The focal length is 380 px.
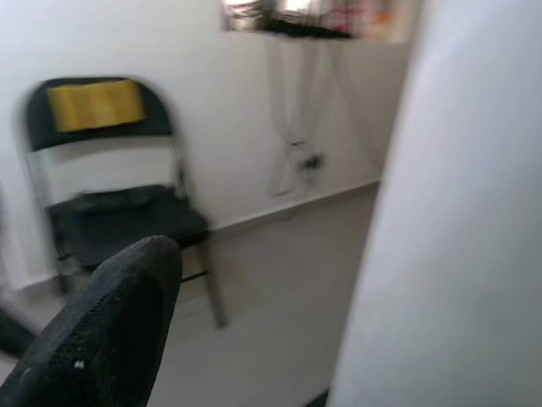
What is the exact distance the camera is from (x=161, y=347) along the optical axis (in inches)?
3.87

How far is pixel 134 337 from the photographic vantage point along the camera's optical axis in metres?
0.074

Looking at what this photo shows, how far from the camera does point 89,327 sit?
6.3 centimetres

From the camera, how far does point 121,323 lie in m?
0.070

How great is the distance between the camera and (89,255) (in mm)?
855

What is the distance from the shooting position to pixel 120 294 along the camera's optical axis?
70 mm

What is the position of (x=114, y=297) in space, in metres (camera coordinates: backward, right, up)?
(-0.068, -0.028, -0.017)

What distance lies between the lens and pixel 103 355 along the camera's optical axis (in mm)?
64

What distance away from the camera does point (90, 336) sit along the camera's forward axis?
6.2 centimetres

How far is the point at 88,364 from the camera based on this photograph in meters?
0.061
